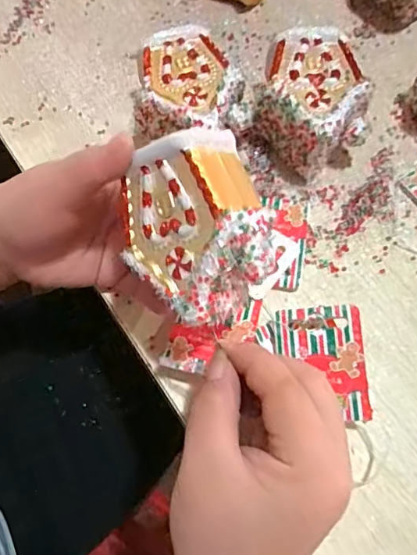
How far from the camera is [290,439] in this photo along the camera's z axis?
20.3 centimetres

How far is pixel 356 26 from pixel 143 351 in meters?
0.294

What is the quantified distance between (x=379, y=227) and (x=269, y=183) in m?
0.073

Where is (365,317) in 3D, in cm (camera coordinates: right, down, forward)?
(8.8, 2.3, 30.0)

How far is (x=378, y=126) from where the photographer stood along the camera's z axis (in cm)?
35.3

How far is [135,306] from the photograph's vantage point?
0.954 ft

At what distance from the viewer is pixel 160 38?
317mm

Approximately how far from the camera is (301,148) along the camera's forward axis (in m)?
0.311

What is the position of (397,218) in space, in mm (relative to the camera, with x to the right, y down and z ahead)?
(115, -36, 326)

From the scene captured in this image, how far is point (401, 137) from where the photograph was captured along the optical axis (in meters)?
0.352

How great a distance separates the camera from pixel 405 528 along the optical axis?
259mm

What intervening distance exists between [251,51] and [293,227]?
0.150 meters

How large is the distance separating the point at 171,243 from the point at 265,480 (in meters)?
0.105

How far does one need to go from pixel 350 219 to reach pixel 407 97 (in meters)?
0.104

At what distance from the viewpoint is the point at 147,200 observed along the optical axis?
22.7 centimetres

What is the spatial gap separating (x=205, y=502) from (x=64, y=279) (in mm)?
143

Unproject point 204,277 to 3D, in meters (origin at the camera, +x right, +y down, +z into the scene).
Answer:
(-0.003, 0.000, 0.215)

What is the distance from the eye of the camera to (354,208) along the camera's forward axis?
1.070 feet
